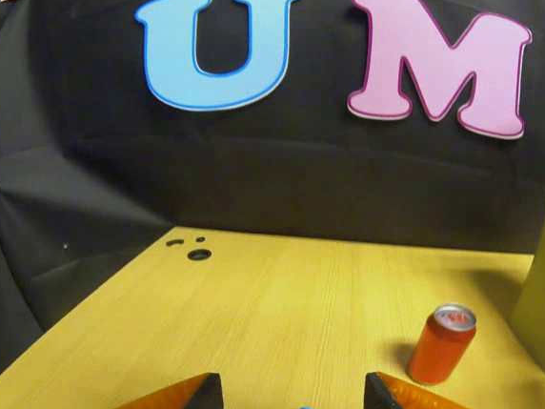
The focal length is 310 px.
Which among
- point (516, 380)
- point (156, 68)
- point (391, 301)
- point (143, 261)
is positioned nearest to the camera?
point (516, 380)

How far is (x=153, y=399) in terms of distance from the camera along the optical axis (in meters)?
0.10

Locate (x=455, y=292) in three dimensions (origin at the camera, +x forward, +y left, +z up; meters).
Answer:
(0.478, -0.346, -0.177)

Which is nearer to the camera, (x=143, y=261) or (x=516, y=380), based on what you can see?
(x=516, y=380)

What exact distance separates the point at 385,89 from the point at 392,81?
0.02 metres

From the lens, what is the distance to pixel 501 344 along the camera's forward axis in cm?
32.4

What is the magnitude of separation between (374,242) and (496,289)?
0.30 metres

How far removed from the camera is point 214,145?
62.1 centimetres

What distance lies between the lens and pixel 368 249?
0.66 m

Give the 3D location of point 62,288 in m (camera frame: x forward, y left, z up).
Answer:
(0.640, 0.561, -0.224)

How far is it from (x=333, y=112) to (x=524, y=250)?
0.57 m

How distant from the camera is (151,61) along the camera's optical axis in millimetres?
543

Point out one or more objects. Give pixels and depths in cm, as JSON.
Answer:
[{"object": "pop can", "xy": [442, 343], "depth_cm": 25.8}, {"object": "tabletop", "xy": [272, 310], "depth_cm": 45.6}]

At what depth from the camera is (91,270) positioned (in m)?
0.70

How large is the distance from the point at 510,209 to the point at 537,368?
0.39m

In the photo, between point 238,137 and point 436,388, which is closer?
point 436,388

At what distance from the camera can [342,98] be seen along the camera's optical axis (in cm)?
53.1

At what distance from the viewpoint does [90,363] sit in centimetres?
31.4
